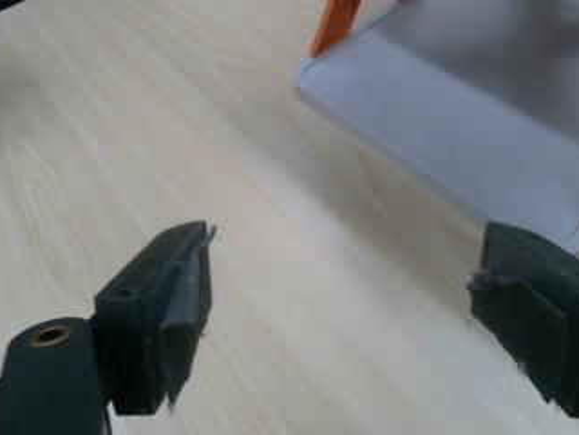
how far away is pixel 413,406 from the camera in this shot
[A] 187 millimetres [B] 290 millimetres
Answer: [A]
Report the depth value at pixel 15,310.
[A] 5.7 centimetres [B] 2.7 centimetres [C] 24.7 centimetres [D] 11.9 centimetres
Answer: [C]
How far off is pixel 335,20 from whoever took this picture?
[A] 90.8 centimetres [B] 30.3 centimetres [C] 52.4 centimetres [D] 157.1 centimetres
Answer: [B]
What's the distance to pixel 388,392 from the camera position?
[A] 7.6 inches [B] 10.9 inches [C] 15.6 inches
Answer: [A]
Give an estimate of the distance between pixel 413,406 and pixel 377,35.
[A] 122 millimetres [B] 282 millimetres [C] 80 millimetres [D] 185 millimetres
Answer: [B]
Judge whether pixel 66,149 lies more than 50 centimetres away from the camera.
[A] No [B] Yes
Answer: [A]
